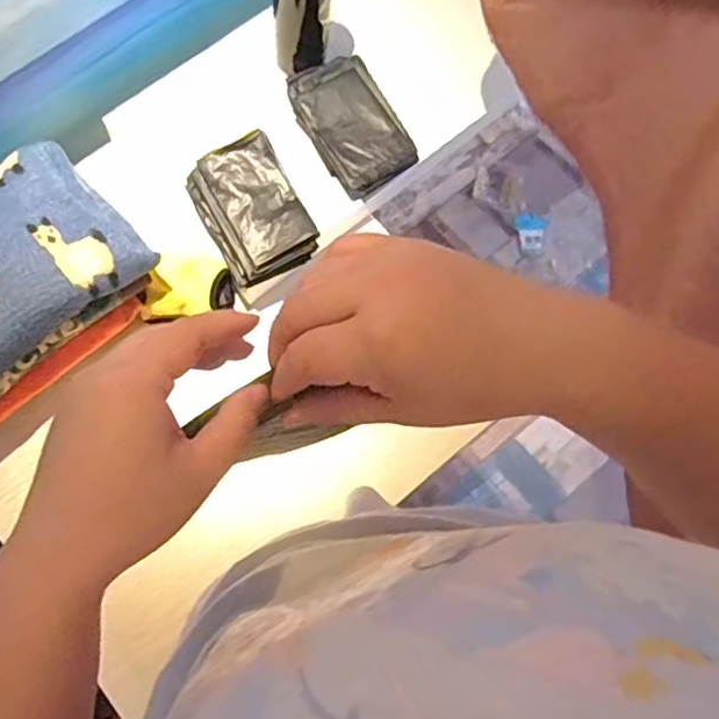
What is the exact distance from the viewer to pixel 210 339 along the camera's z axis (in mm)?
310

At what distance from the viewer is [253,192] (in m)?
0.772

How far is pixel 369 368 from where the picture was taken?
0.280m

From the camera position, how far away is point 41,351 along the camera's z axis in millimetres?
678

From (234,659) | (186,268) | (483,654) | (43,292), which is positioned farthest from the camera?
(186,268)

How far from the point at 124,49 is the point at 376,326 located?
0.712 meters

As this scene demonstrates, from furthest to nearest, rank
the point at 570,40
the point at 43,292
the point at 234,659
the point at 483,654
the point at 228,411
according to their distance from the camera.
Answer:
the point at 570,40 → the point at 43,292 → the point at 228,411 → the point at 234,659 → the point at 483,654

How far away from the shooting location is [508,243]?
1.747 meters

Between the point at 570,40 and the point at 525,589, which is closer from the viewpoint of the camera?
the point at 525,589

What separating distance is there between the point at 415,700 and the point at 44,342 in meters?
0.580

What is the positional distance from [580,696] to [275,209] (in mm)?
643

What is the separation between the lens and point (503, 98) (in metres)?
0.883

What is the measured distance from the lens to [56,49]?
765mm

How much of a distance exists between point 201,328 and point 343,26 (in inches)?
27.53

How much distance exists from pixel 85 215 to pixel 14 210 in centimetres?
6.9

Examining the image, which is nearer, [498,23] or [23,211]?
[23,211]

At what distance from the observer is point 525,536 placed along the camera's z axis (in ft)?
0.955

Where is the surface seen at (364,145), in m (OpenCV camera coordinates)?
(0.003, -0.255, 0.821)

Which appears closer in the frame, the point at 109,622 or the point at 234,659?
the point at 234,659

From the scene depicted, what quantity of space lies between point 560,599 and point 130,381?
18.6 cm

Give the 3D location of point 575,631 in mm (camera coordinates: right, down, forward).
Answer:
(72, 92, 240)

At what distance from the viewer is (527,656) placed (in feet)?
0.764

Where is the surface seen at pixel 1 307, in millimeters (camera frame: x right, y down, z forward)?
(-346, -51, 622)
